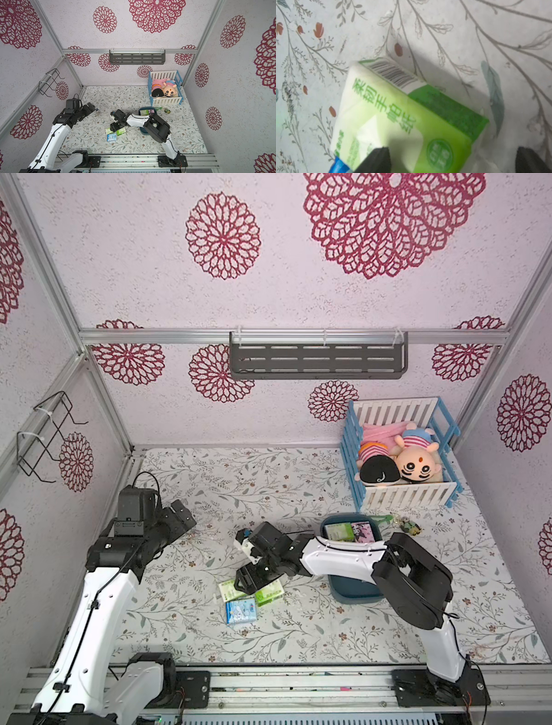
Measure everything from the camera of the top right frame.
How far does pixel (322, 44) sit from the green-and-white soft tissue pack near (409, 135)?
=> 11.5 cm
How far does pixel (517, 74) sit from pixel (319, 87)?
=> 15.3 cm
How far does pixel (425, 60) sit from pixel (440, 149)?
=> 4.9 cm
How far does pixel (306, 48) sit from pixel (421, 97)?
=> 12.8 cm
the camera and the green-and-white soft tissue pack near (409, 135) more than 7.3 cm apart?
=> yes
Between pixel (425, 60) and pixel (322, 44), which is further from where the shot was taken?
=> pixel (322, 44)
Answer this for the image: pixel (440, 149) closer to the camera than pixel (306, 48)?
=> yes
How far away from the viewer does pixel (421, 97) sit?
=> 10.5 cm
